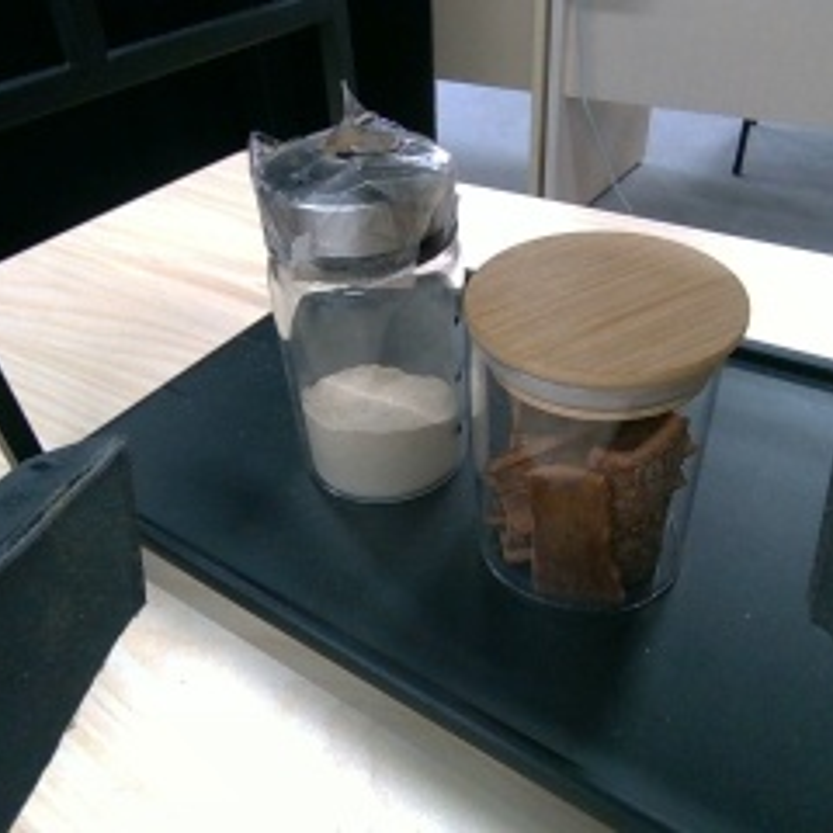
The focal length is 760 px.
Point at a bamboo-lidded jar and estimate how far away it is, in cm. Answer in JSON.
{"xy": [605, 310], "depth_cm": 17.8}
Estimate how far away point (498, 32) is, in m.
1.586
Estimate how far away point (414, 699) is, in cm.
19.7
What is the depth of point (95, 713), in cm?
21.4
